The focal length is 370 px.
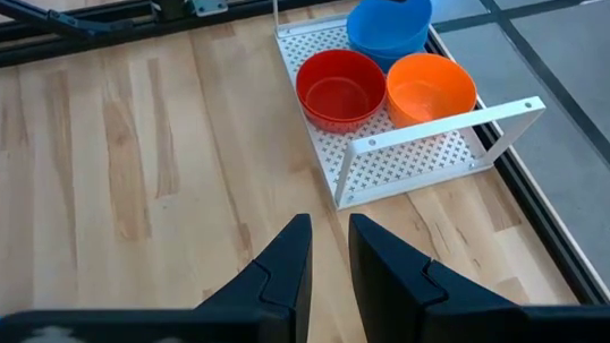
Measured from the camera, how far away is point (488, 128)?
1.661 feet

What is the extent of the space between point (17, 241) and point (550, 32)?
7.402 ft

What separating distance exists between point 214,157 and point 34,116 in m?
0.267

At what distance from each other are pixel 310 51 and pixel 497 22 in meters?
1.705

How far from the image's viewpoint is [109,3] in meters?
0.592

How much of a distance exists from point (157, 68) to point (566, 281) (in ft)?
2.014

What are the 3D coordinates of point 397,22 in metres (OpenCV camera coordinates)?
(0.142, -0.231, 0.568)

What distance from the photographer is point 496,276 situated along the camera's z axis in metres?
0.429

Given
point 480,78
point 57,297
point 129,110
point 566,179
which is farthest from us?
point 480,78

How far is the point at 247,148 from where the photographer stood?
1.627 ft

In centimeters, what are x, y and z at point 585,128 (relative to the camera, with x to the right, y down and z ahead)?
(120.6, -18.5, 157.9)

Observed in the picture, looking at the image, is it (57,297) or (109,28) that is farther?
(109,28)

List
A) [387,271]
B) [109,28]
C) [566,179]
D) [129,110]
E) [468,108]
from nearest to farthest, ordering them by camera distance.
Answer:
1. [387,271]
2. [468,108]
3. [129,110]
4. [109,28]
5. [566,179]

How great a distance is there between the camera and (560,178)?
146.1cm

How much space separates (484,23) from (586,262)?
1759 millimetres

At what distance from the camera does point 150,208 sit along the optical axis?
1.482 feet

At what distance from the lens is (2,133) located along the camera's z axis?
494 mm

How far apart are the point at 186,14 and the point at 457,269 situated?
540mm

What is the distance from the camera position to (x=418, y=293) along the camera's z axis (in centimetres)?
6.5

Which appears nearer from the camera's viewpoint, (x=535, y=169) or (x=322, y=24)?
(x=322, y=24)

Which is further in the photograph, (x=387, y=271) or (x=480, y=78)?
(x=480, y=78)

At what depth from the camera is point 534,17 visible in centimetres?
189.2

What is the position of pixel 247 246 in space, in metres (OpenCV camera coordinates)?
(-0.068, 0.088, 0.436)
